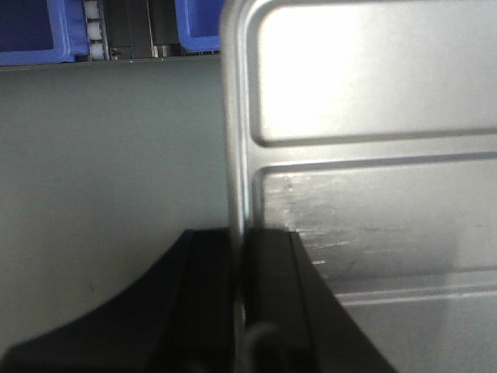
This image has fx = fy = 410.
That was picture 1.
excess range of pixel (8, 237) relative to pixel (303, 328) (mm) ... 839
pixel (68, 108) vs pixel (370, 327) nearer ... pixel (370, 327)
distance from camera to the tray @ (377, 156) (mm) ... 125
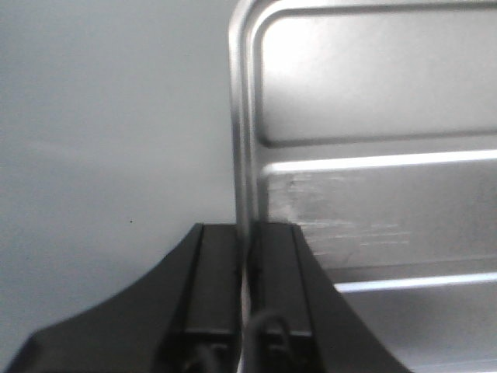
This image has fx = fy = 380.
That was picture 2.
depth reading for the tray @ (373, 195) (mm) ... 137
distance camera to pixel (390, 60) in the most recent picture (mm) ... 120
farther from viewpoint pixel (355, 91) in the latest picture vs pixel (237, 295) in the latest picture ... pixel (355, 91) in the latest picture
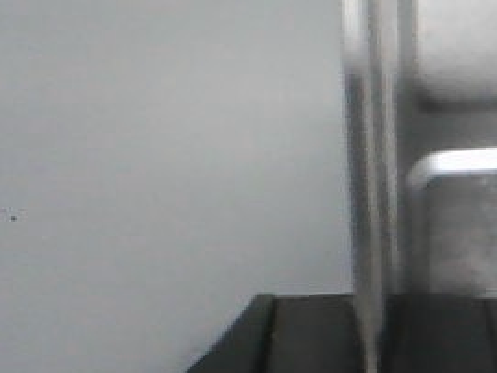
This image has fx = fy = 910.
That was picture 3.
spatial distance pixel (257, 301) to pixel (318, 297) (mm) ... 8
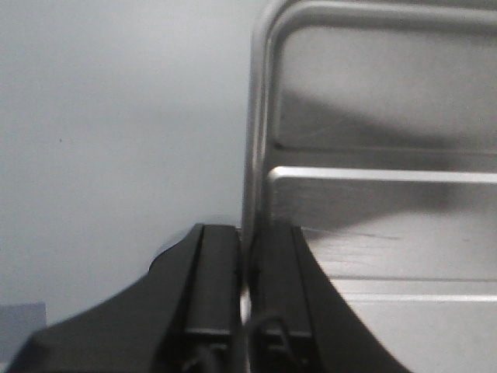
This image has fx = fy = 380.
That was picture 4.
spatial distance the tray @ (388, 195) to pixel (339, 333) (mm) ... 82
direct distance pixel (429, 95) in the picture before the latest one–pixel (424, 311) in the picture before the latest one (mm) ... 32
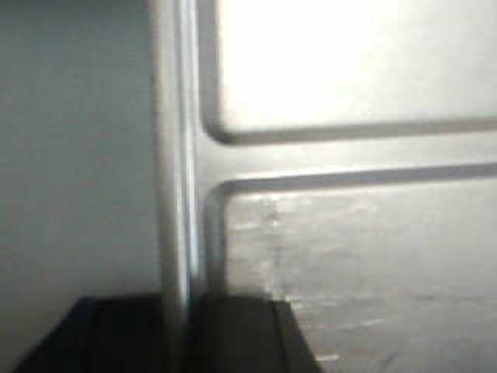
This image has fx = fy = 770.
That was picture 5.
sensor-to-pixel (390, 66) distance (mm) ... 121
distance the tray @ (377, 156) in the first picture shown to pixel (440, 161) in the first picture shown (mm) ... 20
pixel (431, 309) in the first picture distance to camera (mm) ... 143
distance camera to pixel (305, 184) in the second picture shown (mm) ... 133
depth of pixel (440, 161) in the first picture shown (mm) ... 129
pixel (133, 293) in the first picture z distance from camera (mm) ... 81
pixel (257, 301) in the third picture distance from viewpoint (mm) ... 114
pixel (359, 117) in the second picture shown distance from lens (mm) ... 129
